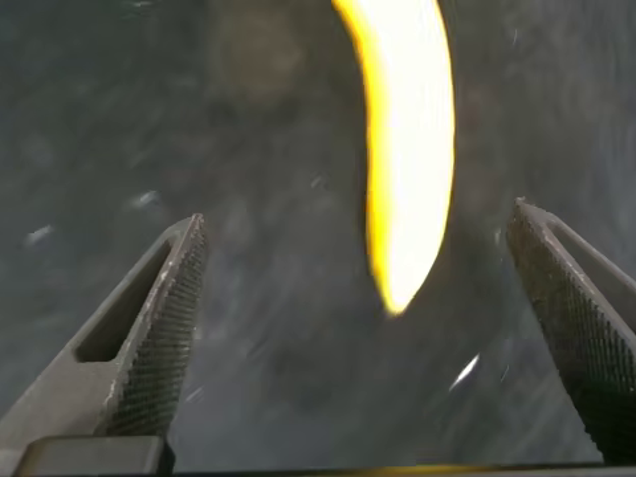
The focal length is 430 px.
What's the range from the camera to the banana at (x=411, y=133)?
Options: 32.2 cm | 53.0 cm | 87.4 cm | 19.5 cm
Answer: 19.5 cm
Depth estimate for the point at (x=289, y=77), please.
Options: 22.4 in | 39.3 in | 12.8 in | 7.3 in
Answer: 7.3 in
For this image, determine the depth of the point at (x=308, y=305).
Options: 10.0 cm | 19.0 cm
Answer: 19.0 cm
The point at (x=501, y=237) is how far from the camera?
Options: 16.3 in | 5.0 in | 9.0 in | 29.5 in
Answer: 9.0 in
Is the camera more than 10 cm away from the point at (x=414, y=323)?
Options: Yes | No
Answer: Yes
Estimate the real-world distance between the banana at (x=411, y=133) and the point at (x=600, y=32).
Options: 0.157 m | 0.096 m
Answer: 0.157 m
